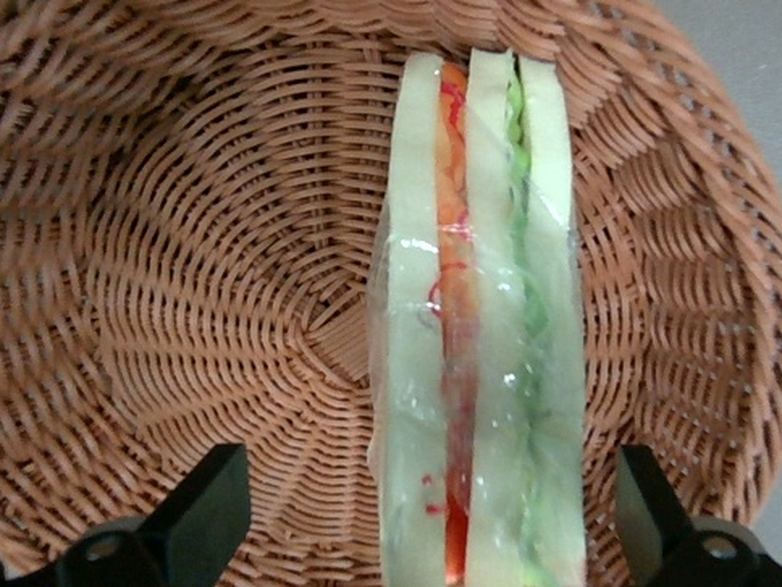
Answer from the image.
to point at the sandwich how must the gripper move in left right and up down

right by 12 mm; up by 35 mm

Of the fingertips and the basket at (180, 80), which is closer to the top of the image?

the basket at (180, 80)

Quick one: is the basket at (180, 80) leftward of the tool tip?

yes

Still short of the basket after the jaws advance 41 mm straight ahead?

yes

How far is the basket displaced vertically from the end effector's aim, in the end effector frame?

up by 103 mm

